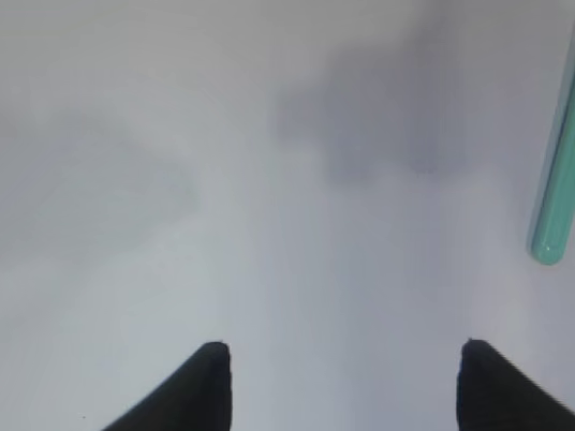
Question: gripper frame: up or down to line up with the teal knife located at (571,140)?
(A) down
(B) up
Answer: B

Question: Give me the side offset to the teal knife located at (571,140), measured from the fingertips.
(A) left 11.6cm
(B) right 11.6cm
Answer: B

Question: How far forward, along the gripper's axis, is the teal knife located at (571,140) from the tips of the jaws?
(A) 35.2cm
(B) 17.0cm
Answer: B

